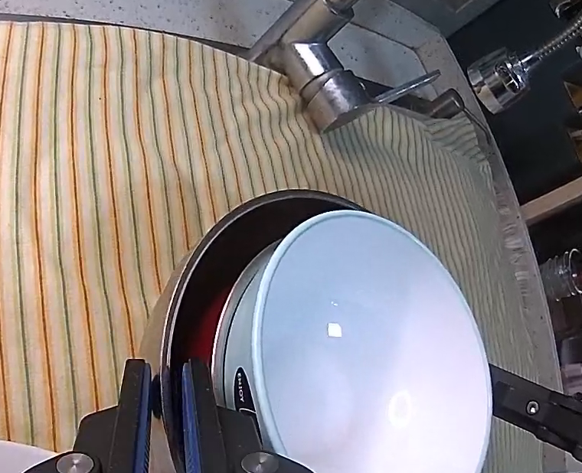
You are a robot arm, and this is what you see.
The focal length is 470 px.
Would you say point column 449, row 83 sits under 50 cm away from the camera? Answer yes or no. No.
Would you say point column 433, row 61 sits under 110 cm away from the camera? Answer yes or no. Yes.
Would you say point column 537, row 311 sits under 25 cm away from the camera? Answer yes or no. No.
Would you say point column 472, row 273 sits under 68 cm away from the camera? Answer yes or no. Yes.
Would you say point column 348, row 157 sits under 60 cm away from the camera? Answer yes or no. Yes.
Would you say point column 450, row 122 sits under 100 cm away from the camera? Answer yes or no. Yes.
